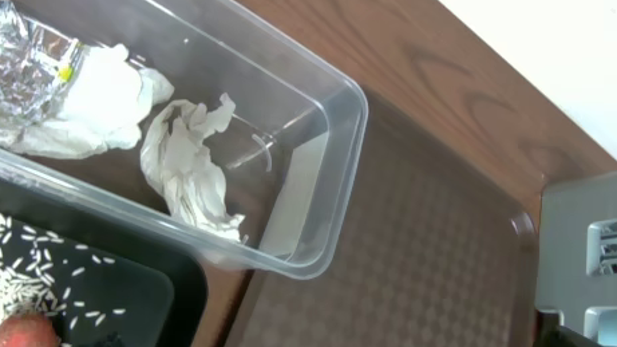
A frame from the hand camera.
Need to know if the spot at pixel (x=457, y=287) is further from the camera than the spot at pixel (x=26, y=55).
Yes.

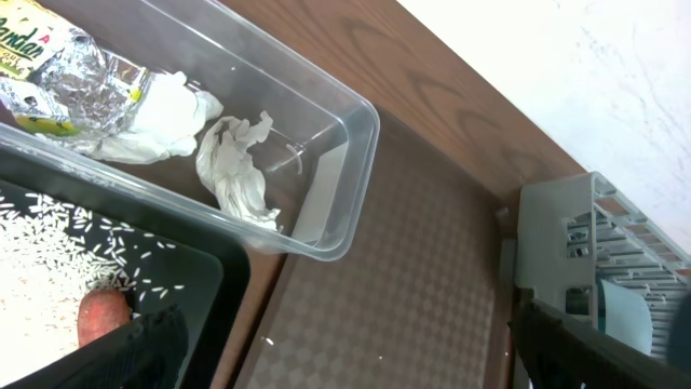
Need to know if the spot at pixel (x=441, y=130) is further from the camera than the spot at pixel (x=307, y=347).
Yes.

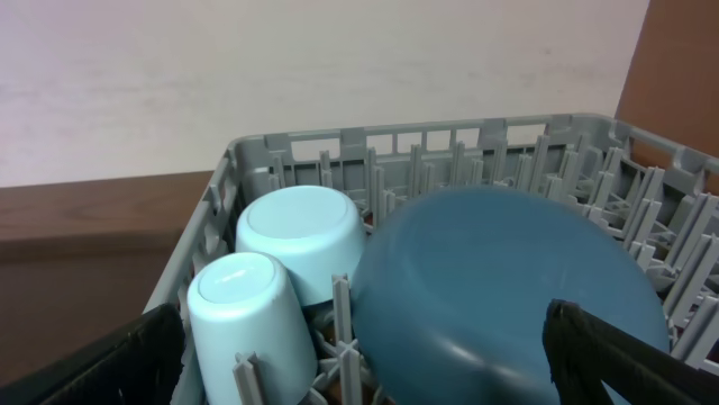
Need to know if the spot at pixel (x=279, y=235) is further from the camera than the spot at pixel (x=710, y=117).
No.

